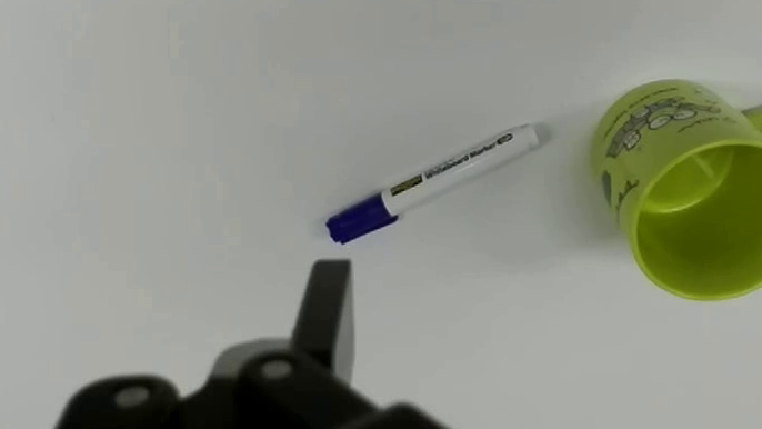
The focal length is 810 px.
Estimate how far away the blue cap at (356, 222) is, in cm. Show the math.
True span ≈ 3.6 cm
Opposite edges: (330, 235), (385, 208)
Apparent span = √((385 − 330)² + (235 − 208)²) = 61 px
Distance = focal length × true span ÷ apparent span = 810 × 3.6 ÷ 61 = 47.8 cm
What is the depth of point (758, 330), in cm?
52.7
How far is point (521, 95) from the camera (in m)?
0.455
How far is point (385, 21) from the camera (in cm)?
43.6
